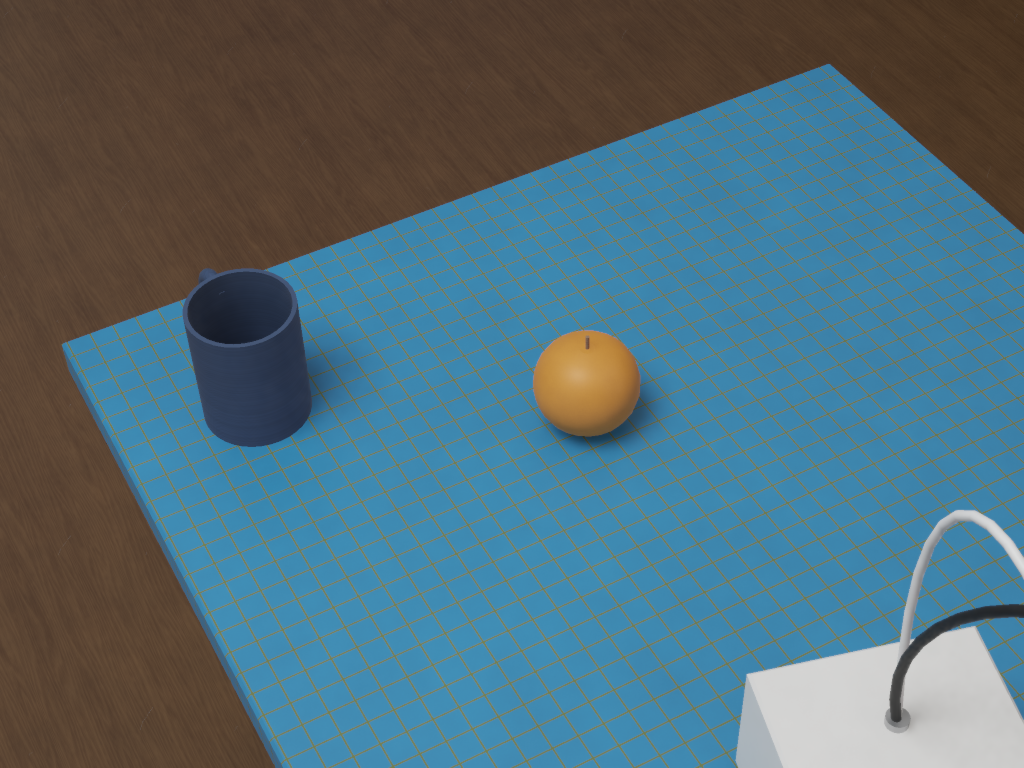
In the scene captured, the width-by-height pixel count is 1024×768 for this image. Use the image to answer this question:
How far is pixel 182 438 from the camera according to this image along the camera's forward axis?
3.799ft

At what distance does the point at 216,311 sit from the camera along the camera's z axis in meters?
1.148

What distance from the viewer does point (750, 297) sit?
4.064 ft

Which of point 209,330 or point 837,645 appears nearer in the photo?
point 837,645

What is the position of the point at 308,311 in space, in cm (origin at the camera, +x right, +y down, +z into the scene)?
(-14.2, -5.1, 123.8)

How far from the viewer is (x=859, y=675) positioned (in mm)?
915

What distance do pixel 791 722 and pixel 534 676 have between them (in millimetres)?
180

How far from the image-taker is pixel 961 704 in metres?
0.902

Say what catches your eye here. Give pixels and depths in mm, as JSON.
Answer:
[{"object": "mug", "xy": [251, 374], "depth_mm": 1104}]

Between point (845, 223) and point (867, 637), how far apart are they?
368mm

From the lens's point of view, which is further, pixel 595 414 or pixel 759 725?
pixel 595 414

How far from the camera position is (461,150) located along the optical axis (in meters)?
2.421

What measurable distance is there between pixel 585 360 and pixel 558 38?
1563mm

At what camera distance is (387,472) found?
3.720 feet

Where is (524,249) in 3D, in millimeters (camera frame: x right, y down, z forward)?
(9, -97, 1278)

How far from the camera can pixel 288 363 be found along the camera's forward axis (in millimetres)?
1117

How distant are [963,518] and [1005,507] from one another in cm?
35.4

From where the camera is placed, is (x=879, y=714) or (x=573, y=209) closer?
(x=879, y=714)
